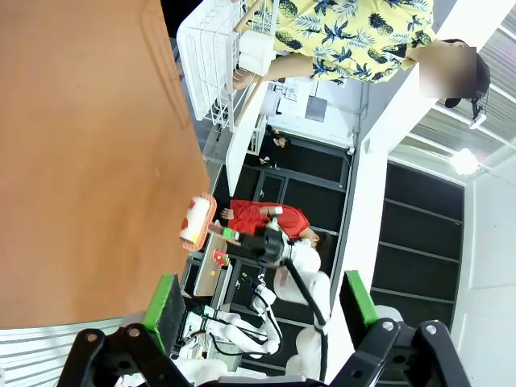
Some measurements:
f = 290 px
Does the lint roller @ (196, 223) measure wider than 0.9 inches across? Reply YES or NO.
YES.
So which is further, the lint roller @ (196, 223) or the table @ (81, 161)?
lint roller
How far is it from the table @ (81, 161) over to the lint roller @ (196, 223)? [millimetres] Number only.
320
